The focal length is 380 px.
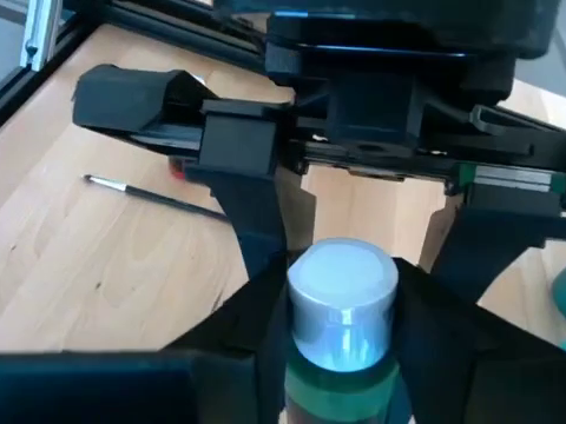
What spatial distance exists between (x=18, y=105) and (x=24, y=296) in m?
0.182

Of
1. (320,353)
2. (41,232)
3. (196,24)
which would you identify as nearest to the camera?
(320,353)

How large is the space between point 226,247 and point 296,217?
8.15 inches

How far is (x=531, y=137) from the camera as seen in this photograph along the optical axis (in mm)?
92

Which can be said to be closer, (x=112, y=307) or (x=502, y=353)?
(x=502, y=353)

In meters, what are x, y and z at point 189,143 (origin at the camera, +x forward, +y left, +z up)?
(0.103, 0.025, 0.018)

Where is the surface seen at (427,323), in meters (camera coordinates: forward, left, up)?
(0.074, -0.029, -0.022)

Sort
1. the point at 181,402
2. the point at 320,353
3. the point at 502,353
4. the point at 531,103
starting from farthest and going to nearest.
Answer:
the point at 531,103 → the point at 320,353 → the point at 502,353 → the point at 181,402

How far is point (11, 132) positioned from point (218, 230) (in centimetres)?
19.4

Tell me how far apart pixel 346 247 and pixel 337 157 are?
0.035m

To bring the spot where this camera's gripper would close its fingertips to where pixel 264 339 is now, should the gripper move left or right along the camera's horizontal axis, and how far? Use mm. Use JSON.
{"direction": "left", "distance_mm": 20}

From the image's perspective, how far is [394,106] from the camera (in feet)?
0.272

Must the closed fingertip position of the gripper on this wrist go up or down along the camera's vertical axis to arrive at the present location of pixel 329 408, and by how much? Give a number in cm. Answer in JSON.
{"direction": "down", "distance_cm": 2.6}

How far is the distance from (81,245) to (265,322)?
0.271 m

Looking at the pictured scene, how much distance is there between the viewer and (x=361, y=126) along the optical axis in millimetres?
86

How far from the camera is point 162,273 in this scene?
297 millimetres

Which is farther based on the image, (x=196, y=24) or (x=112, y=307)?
(x=196, y=24)

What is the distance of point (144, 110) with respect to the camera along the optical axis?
0.340ft

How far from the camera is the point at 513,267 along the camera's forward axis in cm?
36.7

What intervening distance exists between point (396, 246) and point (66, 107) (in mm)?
329

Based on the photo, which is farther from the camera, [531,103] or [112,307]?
[531,103]

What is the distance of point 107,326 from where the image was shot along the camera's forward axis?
0.271 meters

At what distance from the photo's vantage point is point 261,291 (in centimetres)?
8.1

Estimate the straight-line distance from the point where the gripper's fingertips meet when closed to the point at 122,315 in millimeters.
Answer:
220

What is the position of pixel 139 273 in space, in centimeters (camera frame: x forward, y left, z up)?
(29.4, 10.7, -4.6)

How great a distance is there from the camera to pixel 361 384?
8.3 centimetres

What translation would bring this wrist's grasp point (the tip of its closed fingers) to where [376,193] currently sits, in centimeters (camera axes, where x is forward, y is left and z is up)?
(27.1, -7.7, 3.6)
